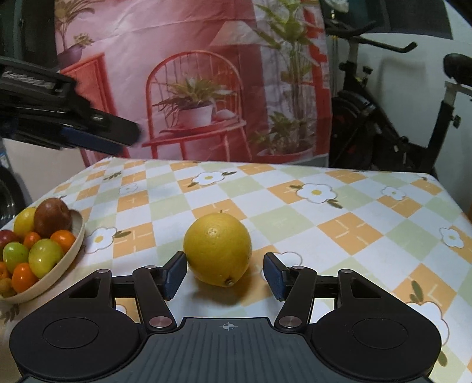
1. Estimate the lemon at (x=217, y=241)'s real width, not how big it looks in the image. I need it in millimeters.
47mm
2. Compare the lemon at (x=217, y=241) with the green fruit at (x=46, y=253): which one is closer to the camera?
the lemon
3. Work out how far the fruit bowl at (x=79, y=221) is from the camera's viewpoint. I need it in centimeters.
26.3cm
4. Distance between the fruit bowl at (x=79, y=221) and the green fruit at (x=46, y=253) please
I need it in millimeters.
93mm
